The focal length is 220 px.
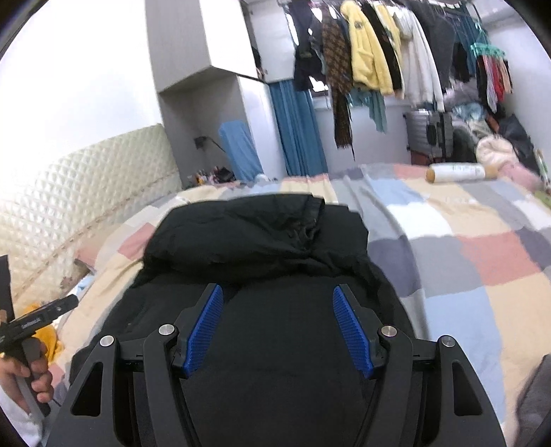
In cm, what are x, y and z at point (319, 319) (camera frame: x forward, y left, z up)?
(26.7, -6.0, -12.8)

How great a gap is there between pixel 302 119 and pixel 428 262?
6.585 ft

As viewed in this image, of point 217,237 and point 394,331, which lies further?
point 217,237

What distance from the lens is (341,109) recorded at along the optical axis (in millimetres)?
1285

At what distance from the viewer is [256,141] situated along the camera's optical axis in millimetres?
1549

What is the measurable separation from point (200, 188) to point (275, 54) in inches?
65.41

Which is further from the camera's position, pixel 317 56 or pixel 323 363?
pixel 317 56

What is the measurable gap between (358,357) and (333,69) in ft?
4.294

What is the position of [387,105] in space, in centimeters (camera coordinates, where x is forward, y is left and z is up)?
(177.9, -114.7, 122.8)

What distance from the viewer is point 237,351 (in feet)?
0.767

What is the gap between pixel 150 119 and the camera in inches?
46.29

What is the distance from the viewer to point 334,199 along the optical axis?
71.2cm

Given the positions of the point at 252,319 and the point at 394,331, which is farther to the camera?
the point at 252,319

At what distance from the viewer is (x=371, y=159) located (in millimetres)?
2118

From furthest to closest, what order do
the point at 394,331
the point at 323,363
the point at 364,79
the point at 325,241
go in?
the point at 364,79, the point at 325,241, the point at 323,363, the point at 394,331

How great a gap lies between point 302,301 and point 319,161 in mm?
2072

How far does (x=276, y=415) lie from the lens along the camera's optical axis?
152 millimetres

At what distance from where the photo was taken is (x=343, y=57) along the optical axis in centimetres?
94.7

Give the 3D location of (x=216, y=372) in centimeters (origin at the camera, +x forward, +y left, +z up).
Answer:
(20.7, 7.1, -17.6)

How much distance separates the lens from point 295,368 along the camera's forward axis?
205mm

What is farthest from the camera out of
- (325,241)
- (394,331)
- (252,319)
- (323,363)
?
(325,241)

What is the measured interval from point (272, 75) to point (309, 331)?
2212 mm

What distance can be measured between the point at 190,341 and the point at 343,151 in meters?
2.356
